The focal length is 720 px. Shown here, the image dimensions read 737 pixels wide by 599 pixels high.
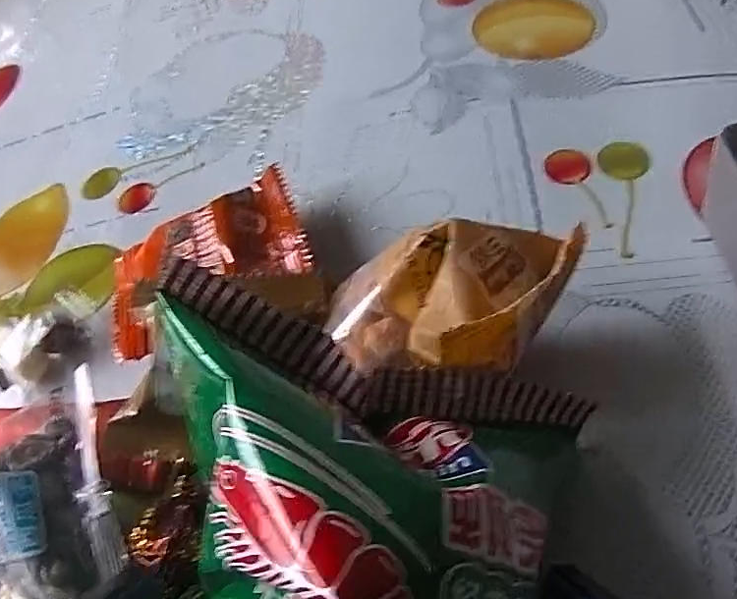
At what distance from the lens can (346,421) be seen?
11.6cm

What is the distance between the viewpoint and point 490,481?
12.1 cm

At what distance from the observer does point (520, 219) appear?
0.236m

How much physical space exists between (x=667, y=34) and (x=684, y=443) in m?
0.183

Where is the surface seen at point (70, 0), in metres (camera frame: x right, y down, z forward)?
(-0.196, -0.207, 0.434)

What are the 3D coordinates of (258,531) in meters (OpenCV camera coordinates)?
(-0.016, 0.034, 0.104)

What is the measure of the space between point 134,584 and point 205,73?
27.1 centimetres

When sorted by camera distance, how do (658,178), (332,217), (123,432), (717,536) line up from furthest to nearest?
(332,217), (658,178), (123,432), (717,536)

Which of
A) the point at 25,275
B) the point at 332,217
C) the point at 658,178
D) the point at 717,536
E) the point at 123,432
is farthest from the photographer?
the point at 25,275

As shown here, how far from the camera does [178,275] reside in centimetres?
13.3

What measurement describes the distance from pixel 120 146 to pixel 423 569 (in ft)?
0.879

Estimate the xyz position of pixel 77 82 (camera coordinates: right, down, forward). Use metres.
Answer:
(-0.155, -0.121, 0.363)

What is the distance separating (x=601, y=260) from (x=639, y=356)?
36mm

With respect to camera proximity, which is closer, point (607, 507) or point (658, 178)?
point (607, 507)

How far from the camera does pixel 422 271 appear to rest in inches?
6.92

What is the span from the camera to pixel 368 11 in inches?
12.95

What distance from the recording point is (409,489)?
0.109 m

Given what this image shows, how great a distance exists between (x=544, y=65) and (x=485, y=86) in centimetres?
2.7

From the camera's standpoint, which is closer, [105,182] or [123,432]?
[123,432]

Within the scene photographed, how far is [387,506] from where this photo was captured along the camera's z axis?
0.106 metres

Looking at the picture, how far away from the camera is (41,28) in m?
0.420

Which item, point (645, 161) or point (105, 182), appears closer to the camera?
point (645, 161)

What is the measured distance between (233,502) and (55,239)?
22.2 cm
